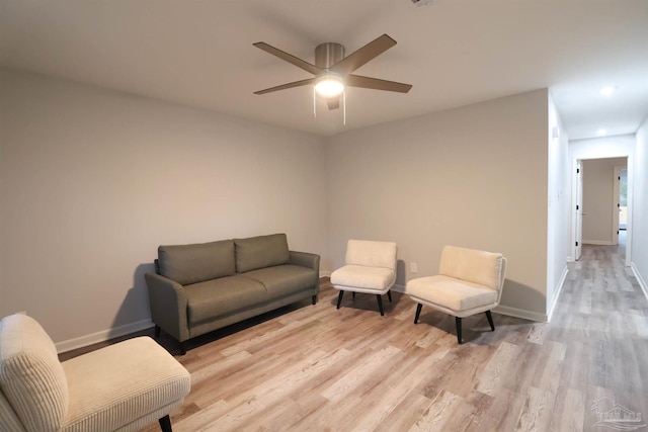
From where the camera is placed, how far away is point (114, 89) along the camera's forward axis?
9.61 ft

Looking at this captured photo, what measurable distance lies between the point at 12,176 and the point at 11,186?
9 cm

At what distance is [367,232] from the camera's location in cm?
473

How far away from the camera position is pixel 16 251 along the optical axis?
8.13 feet

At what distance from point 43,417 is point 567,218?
23.6 feet

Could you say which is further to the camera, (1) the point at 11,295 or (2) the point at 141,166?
(2) the point at 141,166

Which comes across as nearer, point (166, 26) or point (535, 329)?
point (166, 26)

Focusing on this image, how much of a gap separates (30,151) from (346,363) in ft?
10.7

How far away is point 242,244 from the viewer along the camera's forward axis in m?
3.69

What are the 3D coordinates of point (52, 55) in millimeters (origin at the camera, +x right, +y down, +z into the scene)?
(-2045, -1211, 2203)

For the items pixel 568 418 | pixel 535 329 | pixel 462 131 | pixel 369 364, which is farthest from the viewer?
pixel 462 131

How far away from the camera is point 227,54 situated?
223cm

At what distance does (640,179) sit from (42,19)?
6.98m

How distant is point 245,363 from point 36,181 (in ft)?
7.92

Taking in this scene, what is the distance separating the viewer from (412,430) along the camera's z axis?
1730 millimetres

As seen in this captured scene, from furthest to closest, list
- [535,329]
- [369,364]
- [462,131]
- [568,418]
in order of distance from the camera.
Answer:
[462,131], [535,329], [369,364], [568,418]

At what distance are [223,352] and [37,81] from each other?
2878 millimetres

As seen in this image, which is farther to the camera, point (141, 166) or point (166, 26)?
point (141, 166)

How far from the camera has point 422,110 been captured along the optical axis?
149 inches

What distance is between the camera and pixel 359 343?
278 cm

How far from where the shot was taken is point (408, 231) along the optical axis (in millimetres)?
4219

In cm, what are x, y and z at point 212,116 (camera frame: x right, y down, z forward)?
(-140, -125, 368)

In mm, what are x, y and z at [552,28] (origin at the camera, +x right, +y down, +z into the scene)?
(1517, -1244, 1946)
